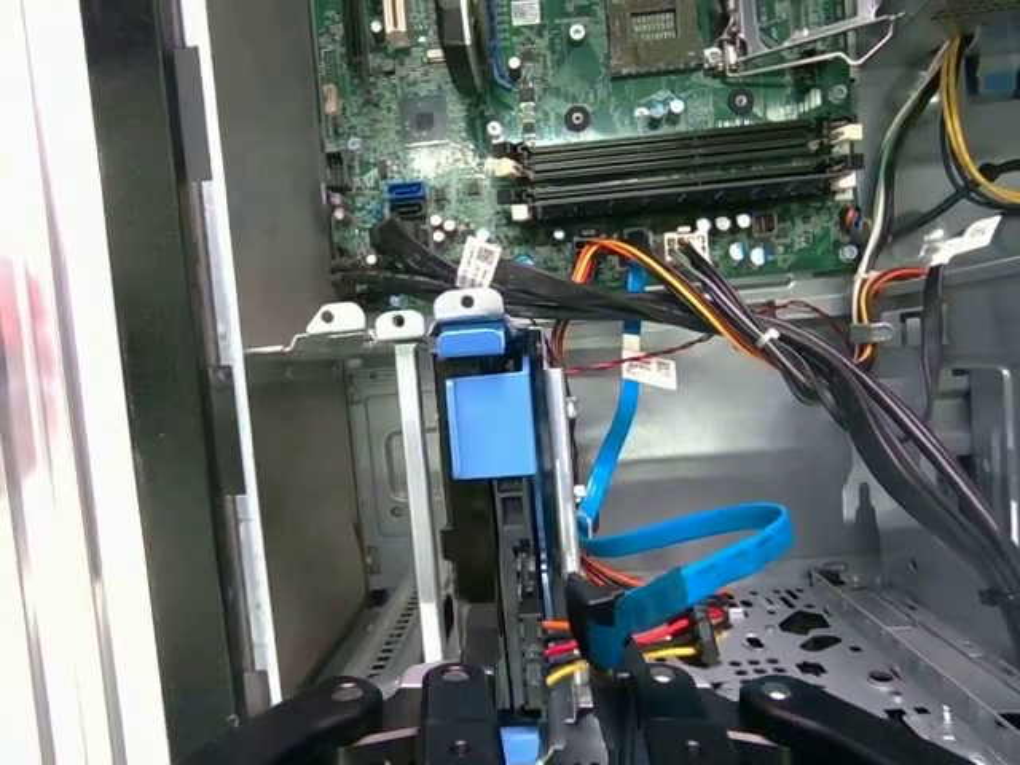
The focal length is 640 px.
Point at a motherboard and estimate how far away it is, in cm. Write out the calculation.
Position in the image: (529, 126)
Edge pixels: (322, 138), (859, 138)
Span in the image = 859 - 322 = 537 px
True span: about 24.4 cm
Depth = focal length * true span / span in the image = 640 * 24.4 / 537 = 29.1 cm
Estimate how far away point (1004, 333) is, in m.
0.207
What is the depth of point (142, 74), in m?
0.146
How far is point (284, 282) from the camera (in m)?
0.228
